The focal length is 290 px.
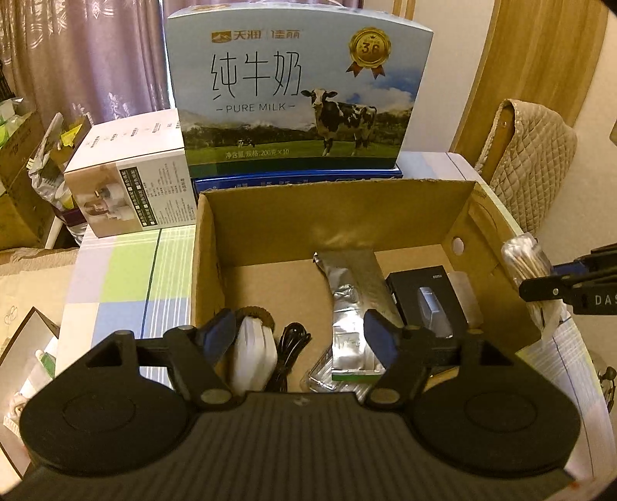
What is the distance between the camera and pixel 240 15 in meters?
0.198

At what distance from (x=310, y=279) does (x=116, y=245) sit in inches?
11.56

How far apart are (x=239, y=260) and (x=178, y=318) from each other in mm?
106

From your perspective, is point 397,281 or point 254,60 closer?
point 254,60

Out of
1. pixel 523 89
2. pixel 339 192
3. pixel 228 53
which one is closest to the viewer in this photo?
pixel 228 53

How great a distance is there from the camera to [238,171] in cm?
34.1

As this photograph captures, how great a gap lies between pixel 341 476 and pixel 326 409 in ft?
0.063

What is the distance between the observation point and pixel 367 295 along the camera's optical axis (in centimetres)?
28.8

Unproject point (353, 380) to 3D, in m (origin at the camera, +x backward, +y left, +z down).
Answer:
(-0.241, -0.048, 0.124)

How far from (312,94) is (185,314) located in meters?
0.290

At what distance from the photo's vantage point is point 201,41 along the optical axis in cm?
21.0

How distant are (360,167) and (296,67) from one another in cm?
16.2

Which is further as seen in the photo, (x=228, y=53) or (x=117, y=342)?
(x=228, y=53)

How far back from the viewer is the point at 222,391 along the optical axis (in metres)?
0.062

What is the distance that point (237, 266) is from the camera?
0.366 m

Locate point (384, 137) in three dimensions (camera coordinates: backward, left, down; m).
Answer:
(-0.333, -0.105, -0.134)

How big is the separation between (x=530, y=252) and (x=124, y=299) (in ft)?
1.460

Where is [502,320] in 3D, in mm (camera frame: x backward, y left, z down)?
(-282, -249, 94)

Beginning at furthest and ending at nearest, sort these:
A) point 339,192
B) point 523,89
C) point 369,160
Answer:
point 523,89
point 369,160
point 339,192

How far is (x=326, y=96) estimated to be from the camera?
28.1cm

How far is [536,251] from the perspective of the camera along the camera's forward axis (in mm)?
178

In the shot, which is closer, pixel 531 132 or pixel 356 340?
pixel 356 340

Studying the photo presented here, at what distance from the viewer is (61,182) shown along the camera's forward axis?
70.2 centimetres
